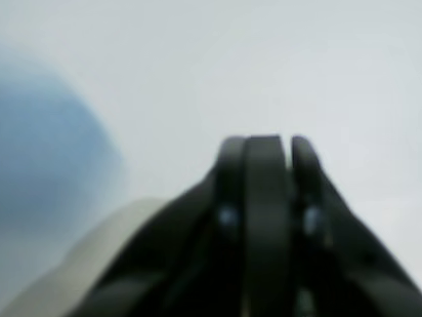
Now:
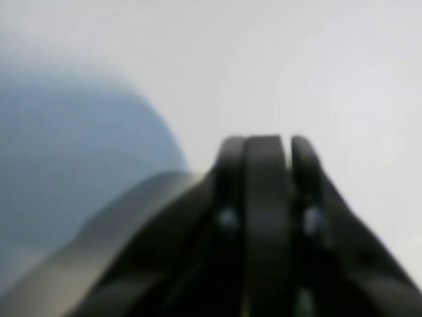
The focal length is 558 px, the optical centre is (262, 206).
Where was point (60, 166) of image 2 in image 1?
[41, 200]
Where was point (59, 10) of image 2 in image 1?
[38, 59]
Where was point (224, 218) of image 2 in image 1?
on the gripper
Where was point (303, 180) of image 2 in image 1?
on the gripper
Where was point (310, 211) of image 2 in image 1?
on the gripper
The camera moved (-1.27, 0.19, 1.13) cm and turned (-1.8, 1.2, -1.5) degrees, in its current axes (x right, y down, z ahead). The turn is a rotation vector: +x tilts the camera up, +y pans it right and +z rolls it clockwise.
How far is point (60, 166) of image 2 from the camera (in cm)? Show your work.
Same point in image 1: (41, 200)
Lens distortion: small
Without the rotation = (41, 200) rotated by (1.8, -1.2, 1.5) degrees = (28, 176)
Parallax in x = 28 - 60 = -32 px
Pixels from centre = 28 - 262 = -234 px
Depth = (focal length × move right - pixels from centre × move ahead) / parallax = (558 × (-1.27) - (-234) × 1.13) / (-32) = (-708.66 - (-264.42)) / (-32) = -444.24 / (-32) = 13.9 cm
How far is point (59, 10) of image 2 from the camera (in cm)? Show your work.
Same point in image 1: (38, 59)
Lens distortion: small
Without the rotation = (38, 59) rotated by (1.8, -1.2, 1.5) degrees = (26, 33)
Parallax in x = 26 - 59 = -33 px
Pixels from centre = 26 - 262 = -236 px
Depth = (focal length × move right - pixels from centre × move ahead) / parallax = (558 × (-1.27) - (-236) × 1.13) / (-33) = (-708.66 - (-266.68)) / (-33) = -441.98 / (-33) = 13.4 cm
